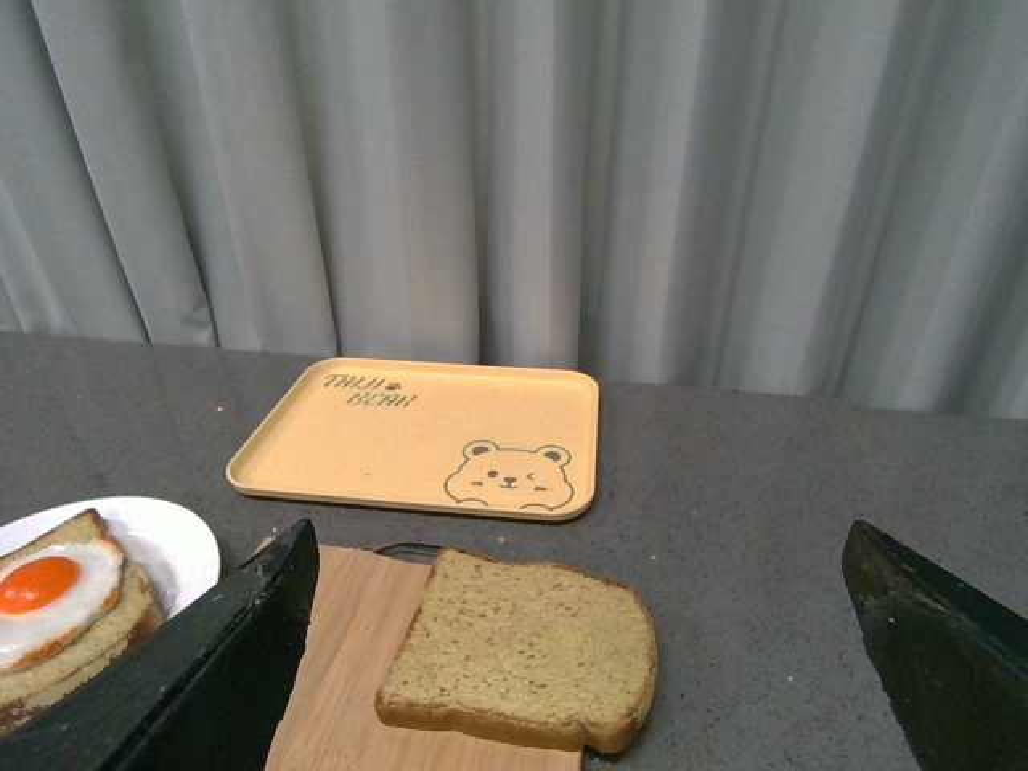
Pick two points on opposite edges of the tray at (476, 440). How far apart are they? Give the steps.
True size ≈ 31.1 cm
Opposite edges: (257, 427), (595, 447)
Apparent size = sqrt((595 - 257)^2 + (447 - 427)^2) = 339 px
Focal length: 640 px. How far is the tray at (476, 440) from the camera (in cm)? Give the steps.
Depth = focal length * true size / apparent size = 640 * 31.1 / 339 = 58.7 cm
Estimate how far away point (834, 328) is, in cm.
64.7
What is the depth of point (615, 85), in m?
0.582
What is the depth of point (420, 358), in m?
0.714
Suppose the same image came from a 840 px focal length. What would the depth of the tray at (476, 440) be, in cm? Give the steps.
Depth = focal length * true size / apparent size = 840 * 31.1 / 339 = 77.1 cm
